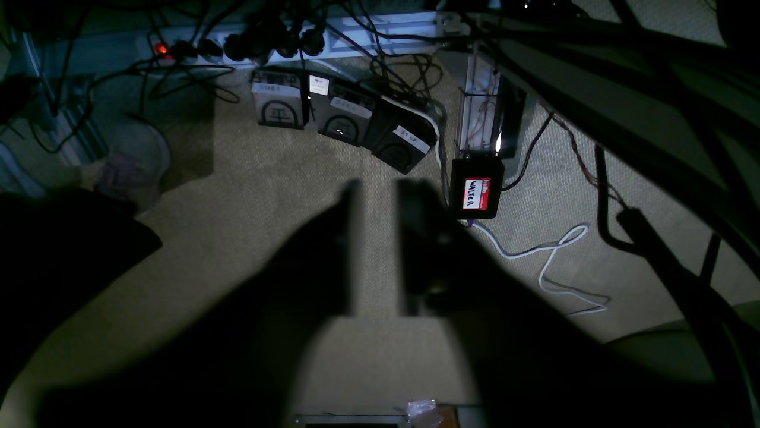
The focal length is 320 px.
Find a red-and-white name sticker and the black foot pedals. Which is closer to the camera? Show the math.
Red-and-white name sticker: pixel (475, 193), depth ≈ 61.1 cm
Black foot pedals: pixel (341, 113), depth ≈ 55.3 cm
Compare the depths: 55.3 < 61.1
Closer to the camera: black foot pedals
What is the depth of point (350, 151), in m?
0.633
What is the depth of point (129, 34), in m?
0.441
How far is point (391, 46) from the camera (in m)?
0.460
